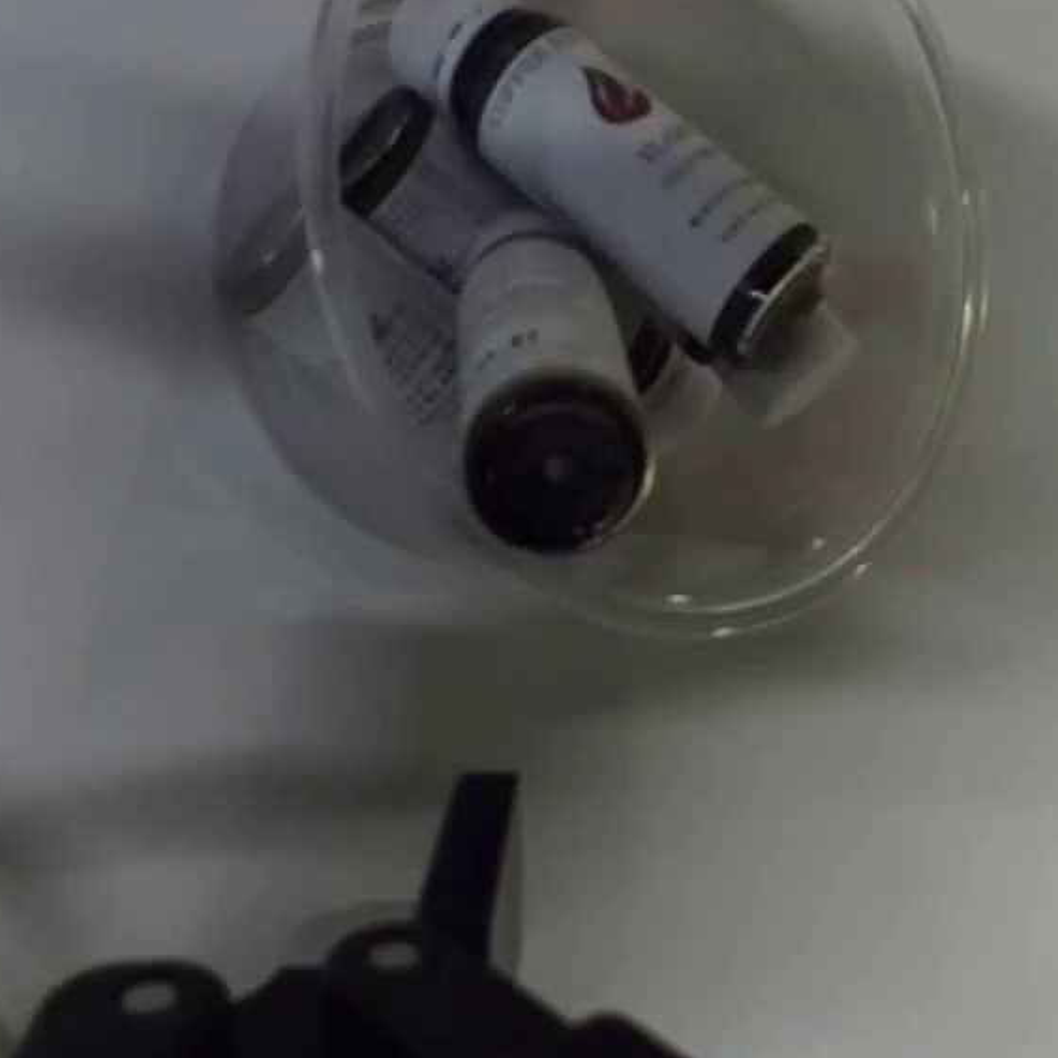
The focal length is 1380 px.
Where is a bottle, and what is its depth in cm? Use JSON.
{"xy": [569, 128], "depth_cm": 20.7}
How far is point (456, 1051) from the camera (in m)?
0.100
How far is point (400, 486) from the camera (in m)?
0.251
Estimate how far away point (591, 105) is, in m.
0.207
